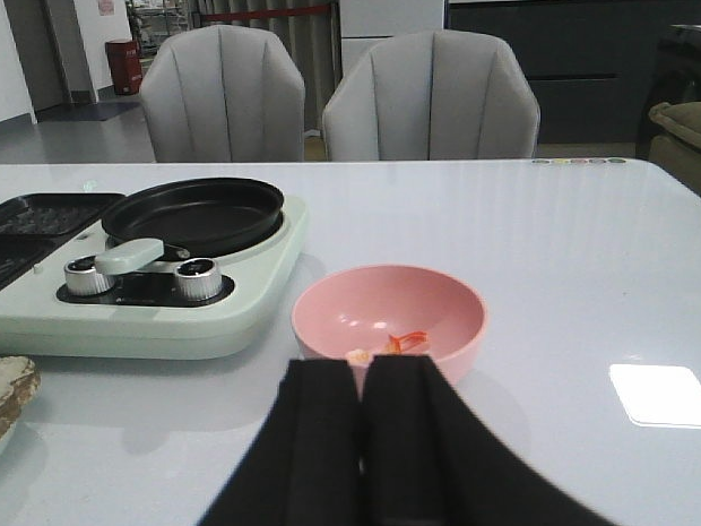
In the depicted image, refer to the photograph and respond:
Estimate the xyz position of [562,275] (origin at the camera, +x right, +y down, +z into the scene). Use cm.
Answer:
(20.3, 1.2, 53.7)

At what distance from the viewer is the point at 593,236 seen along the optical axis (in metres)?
0.61

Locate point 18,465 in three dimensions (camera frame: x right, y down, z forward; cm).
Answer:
(-20.2, 12.3, 34.4)

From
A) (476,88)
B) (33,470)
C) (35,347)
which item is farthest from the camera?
(476,88)

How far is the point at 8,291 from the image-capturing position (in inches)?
16.69

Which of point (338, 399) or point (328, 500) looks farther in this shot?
point (338, 399)

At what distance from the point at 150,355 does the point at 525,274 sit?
345 mm

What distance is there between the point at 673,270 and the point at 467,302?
0.26 m

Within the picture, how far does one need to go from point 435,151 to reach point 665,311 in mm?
905

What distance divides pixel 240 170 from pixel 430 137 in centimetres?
59.1

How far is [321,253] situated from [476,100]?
31.87 inches

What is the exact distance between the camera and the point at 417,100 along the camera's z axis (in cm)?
130.5

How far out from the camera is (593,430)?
35.4cm

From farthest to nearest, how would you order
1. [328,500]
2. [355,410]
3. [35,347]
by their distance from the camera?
[35,347] > [355,410] > [328,500]

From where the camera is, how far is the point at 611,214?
664 millimetres

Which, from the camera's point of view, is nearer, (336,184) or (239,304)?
(239,304)

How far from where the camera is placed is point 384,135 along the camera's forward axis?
51.73 inches

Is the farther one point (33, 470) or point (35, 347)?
point (35, 347)

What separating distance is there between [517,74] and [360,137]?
366 millimetres

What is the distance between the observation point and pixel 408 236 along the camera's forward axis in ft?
2.07

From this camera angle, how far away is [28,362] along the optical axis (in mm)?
360

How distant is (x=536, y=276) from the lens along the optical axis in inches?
21.14

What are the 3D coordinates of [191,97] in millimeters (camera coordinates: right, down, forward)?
(-488, -507, 1701)
